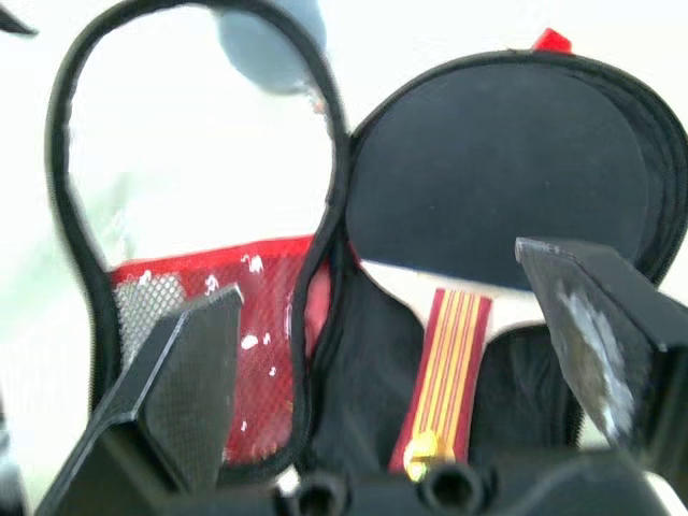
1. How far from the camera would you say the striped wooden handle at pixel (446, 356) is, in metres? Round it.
about 0.19 m
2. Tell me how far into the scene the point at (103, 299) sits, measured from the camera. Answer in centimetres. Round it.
about 24 cm
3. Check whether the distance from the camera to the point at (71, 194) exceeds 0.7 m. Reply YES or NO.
NO
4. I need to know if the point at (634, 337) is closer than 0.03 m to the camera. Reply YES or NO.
NO
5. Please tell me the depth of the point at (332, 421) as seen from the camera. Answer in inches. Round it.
about 8 in
